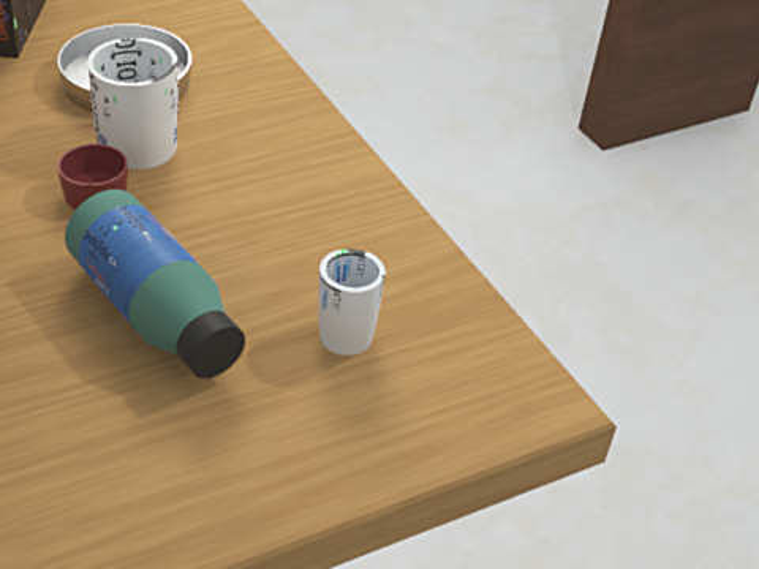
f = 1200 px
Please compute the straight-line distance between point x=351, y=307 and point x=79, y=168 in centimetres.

20.2

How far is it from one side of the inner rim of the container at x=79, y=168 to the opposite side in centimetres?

3.6

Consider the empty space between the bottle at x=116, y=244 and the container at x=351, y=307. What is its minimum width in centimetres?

4.1

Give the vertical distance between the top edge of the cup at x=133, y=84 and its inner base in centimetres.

5.0

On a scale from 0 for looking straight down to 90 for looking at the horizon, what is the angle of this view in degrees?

48

